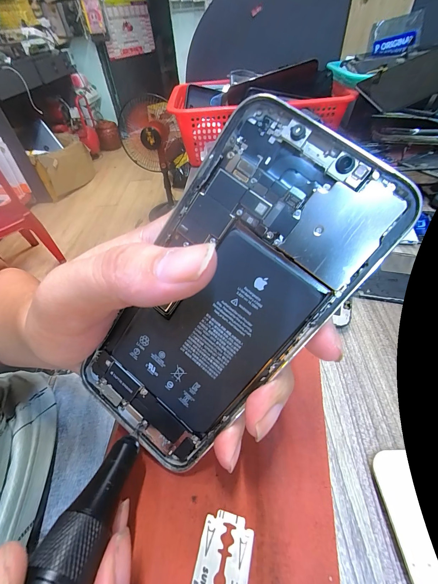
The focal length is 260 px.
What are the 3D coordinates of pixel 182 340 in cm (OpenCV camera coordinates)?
(-1.7, 2.2, 12.0)

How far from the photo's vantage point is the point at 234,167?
103 millimetres

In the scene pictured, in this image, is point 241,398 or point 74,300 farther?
point 241,398

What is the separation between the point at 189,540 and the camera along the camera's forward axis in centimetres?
11.3

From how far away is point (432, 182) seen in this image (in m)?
0.37

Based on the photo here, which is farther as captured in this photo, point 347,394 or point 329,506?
point 347,394

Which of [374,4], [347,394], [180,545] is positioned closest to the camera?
[180,545]

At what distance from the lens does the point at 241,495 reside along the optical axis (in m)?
0.12

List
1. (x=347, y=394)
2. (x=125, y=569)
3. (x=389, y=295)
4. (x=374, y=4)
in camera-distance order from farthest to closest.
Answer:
(x=374, y=4)
(x=389, y=295)
(x=347, y=394)
(x=125, y=569)

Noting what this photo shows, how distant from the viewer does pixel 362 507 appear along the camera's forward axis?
5.80 inches

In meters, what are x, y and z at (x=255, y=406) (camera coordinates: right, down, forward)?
(0.015, 0.046, 0.103)

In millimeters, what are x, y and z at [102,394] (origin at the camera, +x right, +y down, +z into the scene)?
(-63, 55, 139)

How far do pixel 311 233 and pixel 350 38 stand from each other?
0.64 m

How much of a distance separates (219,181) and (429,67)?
0.50m

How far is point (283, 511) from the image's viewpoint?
11.8cm

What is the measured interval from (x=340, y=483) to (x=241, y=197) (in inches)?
6.83

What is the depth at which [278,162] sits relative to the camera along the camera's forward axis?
0.10 m

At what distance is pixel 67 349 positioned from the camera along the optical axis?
0.11 metres

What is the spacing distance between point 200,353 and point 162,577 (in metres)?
0.09

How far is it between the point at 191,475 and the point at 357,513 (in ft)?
0.33

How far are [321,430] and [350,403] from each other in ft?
0.20

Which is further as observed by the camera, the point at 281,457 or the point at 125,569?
the point at 281,457

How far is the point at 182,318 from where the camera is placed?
4.67 inches
